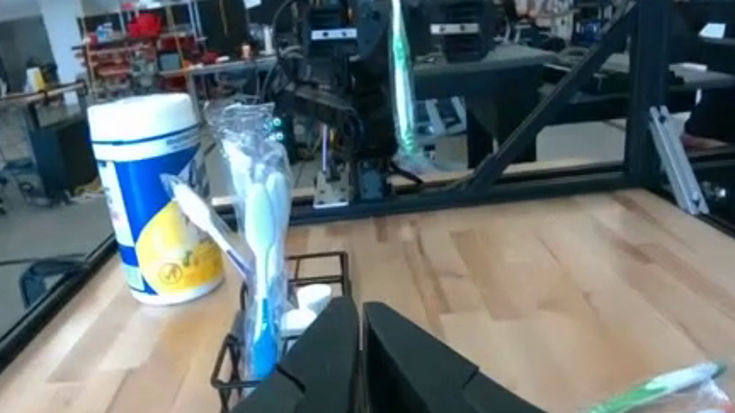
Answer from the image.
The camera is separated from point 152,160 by 49.7 cm.
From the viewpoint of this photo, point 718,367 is 39.2 cm away.
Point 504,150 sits 72.0 cm from the camera.
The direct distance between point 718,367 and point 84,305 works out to 54.7 cm.
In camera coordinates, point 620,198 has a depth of 69.9 cm.
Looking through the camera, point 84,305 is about 53.7 cm away.
